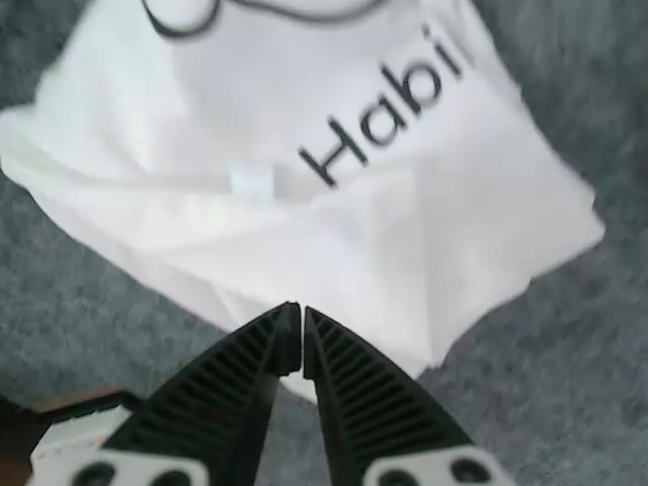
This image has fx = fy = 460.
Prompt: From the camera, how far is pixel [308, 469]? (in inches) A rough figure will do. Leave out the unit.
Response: 11

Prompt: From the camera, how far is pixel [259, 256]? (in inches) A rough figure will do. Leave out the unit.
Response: 7

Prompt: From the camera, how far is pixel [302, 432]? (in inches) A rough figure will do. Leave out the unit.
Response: 10

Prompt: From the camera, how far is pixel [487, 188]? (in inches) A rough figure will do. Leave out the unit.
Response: 6

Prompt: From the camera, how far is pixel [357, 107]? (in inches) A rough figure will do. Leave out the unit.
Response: 6

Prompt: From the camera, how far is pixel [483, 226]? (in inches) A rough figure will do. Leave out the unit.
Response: 7

